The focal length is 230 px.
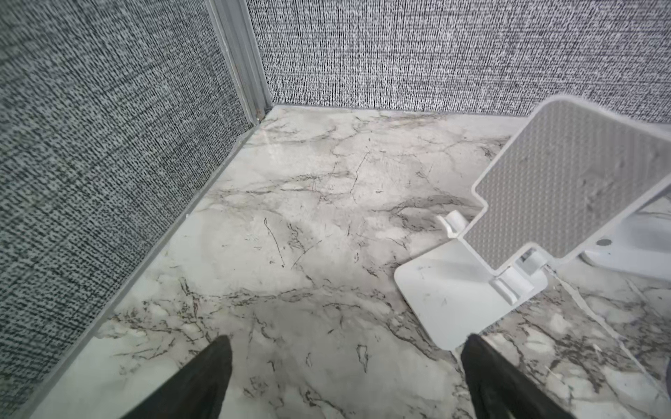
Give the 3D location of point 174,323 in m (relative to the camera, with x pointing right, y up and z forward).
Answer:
(-0.136, -0.080, 0.186)

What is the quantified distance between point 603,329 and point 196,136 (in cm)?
48.2

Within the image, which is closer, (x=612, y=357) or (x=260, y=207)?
(x=612, y=357)

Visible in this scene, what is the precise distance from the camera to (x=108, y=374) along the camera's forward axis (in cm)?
16.6

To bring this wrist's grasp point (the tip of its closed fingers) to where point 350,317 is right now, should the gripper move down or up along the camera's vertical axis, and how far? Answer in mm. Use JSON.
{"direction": "down", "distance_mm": 24}

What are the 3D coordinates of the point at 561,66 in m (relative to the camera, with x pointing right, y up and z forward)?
(0.318, 0.206, 0.344)

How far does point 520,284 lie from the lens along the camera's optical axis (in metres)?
0.14

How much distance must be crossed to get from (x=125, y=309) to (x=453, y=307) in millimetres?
265

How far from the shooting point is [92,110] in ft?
0.74

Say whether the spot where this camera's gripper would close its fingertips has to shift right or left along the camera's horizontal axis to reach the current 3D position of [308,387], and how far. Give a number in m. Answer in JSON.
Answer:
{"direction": "left", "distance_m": 0.024}

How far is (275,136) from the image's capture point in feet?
1.15

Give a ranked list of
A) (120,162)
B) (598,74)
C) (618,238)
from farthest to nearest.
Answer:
(598,74), (120,162), (618,238)

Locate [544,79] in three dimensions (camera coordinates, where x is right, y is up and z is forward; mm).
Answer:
(304, 195, 358)

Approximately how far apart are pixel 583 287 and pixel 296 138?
34.7 centimetres

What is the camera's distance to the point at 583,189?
117 millimetres

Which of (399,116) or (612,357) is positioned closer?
(612,357)

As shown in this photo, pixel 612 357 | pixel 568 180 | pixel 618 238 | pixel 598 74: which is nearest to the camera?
pixel 568 180

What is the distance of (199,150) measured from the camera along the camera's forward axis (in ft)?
1.16

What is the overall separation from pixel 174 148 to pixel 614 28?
603 millimetres

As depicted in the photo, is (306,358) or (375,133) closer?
(306,358)

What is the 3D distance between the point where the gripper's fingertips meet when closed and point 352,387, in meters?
0.08

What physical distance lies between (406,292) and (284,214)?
0.14m

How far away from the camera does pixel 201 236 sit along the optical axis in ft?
0.78

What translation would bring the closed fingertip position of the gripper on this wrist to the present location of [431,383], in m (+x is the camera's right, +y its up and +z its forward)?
(0.057, -0.052, 0.060)

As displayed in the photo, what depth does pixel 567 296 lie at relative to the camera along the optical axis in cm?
18.4

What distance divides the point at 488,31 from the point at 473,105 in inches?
3.83

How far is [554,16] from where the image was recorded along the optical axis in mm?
313
